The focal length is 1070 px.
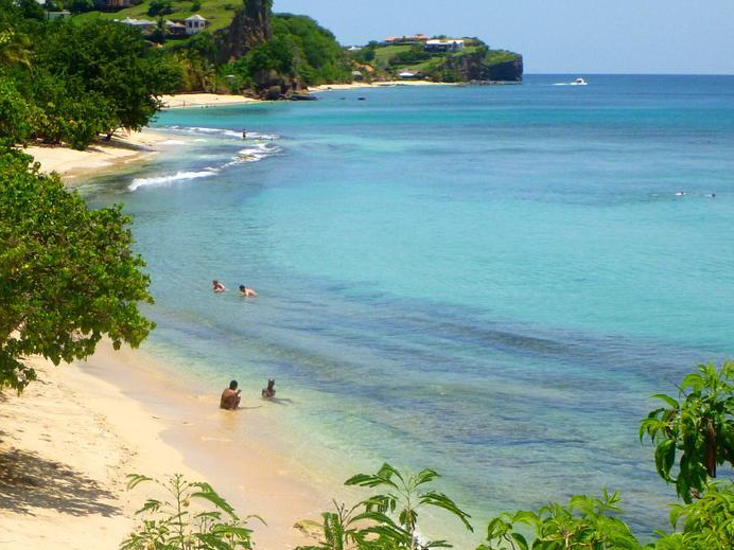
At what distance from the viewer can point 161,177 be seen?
50747 mm

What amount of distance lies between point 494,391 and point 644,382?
3.08 m

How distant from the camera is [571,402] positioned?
18298mm

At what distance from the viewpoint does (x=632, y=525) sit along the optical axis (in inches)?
516

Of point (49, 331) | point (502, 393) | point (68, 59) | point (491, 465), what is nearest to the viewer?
point (49, 331)

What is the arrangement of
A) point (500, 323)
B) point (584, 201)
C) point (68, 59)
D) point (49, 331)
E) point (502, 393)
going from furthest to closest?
point (68, 59)
point (584, 201)
point (500, 323)
point (502, 393)
point (49, 331)

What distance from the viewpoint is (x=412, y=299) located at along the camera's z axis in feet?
89.1

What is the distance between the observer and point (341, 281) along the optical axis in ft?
96.1

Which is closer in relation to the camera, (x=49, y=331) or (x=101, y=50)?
(x=49, y=331)

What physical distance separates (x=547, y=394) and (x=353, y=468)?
16.9 ft

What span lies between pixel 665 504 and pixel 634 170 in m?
52.1

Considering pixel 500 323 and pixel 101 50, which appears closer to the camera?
pixel 500 323

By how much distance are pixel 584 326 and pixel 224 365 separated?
8808 mm

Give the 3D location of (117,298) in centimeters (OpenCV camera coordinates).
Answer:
(-287, 27, 1214)

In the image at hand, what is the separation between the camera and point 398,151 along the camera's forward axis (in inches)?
2965

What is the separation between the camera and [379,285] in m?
28.8

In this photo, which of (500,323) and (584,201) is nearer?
(500,323)

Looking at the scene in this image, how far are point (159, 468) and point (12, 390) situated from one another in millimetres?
3346

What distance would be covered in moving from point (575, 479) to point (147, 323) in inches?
243

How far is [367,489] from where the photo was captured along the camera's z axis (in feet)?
48.3

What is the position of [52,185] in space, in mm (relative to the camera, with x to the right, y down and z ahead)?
(-3965, -1124, 13271)

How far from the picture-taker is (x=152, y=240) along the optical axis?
3399 cm

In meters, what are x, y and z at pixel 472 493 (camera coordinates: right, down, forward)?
(1.38, 2.86, 14.08)
